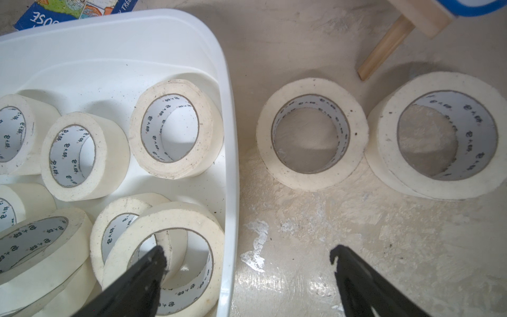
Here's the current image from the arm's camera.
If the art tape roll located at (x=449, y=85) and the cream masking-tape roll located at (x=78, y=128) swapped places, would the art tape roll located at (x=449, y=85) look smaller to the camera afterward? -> yes
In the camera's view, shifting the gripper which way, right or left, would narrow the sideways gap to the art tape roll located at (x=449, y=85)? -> right
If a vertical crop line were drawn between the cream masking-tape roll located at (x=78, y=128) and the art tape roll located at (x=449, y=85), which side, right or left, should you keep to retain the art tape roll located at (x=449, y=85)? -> right
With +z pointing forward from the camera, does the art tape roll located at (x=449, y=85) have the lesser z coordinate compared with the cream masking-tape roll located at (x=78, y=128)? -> yes
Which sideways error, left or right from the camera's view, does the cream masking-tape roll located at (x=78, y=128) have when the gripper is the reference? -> left
